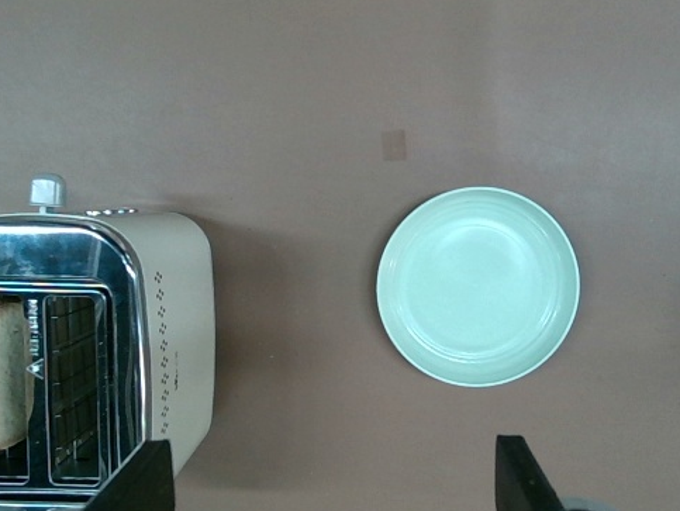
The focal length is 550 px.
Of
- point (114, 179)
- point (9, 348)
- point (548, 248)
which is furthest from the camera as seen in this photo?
point (114, 179)

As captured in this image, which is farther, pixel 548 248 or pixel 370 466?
pixel 370 466

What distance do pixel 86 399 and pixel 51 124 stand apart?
0.283 m

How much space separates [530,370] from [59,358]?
1.372 ft

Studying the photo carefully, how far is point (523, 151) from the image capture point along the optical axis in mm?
536

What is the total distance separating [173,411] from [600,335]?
418 millimetres

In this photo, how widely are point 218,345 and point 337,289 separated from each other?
13.7 centimetres

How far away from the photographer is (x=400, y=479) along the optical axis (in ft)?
1.904

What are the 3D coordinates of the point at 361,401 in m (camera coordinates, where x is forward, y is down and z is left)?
(0.574, 0.153, -0.023)

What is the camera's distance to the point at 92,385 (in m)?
0.468

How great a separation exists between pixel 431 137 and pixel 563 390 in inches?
11.69

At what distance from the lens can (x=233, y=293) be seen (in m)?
0.570

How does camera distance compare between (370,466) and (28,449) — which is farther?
(370,466)

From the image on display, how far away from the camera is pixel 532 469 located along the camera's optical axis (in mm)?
127

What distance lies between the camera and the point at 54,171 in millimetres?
567

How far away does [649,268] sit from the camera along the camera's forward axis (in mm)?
540

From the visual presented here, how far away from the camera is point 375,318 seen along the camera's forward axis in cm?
56.3

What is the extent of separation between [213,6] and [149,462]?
1.657 ft

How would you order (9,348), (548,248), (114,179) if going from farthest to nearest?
(114,179) > (548,248) > (9,348)

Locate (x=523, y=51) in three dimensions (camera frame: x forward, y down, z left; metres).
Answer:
(0.525, -0.203, -0.181)

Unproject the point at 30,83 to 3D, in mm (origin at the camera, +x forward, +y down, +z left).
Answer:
(559, -173, 311)

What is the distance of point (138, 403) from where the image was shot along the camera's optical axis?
40.0 centimetres

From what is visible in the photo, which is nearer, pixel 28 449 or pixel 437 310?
pixel 28 449
